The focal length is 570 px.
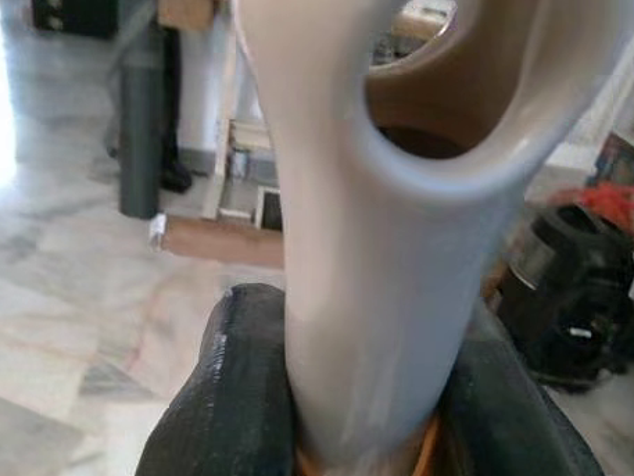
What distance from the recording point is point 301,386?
0.067 metres

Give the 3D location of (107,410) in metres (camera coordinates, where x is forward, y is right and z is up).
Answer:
(1.101, -0.419, -0.344)

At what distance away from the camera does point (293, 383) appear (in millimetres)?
68

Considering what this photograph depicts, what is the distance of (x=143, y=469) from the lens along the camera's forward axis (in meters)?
0.062

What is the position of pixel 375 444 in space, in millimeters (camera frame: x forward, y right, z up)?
(67, 7, -25)

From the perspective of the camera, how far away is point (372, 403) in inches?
2.49

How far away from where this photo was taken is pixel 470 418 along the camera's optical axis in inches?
2.51

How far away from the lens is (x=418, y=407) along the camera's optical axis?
65 millimetres

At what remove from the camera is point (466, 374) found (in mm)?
68

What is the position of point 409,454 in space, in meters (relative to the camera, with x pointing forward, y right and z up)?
(0.069, 0.012, -0.027)

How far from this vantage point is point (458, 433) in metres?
0.064

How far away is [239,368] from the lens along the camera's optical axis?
0.068 m
